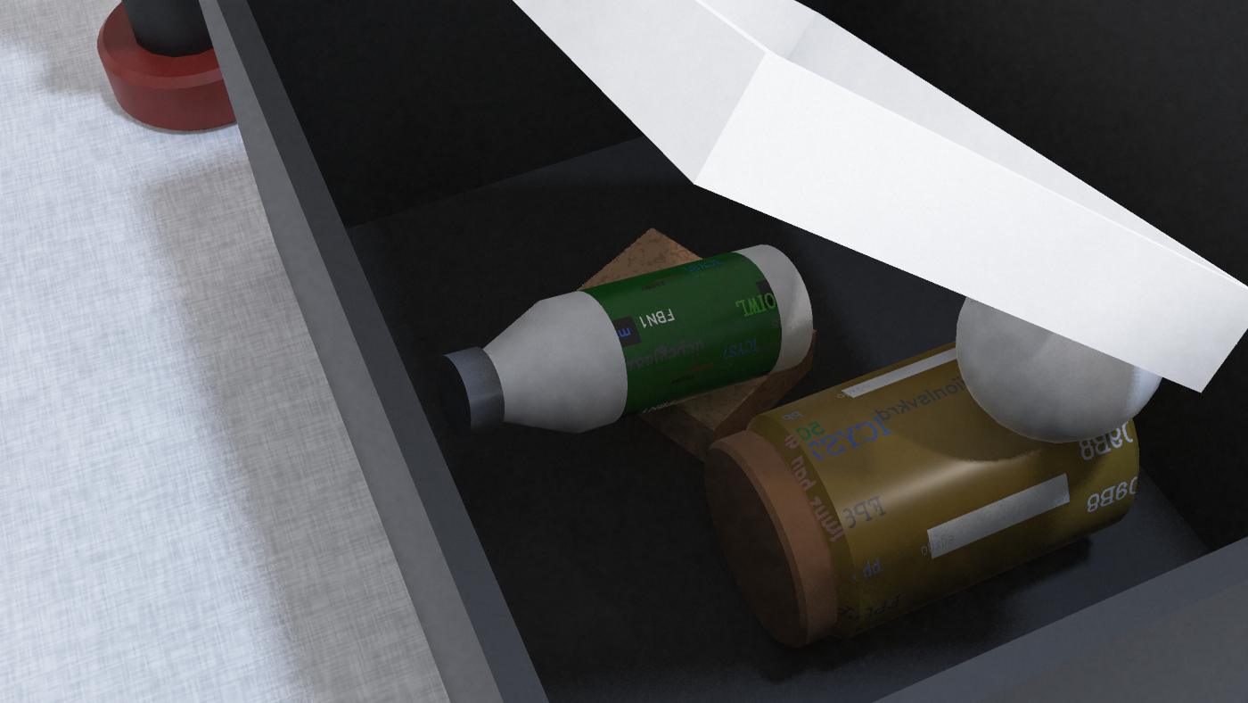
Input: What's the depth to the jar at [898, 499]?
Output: 46 cm
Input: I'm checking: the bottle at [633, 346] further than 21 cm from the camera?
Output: yes
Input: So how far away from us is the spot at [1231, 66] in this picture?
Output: 44 cm
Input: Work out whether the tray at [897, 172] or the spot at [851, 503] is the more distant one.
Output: the spot at [851, 503]
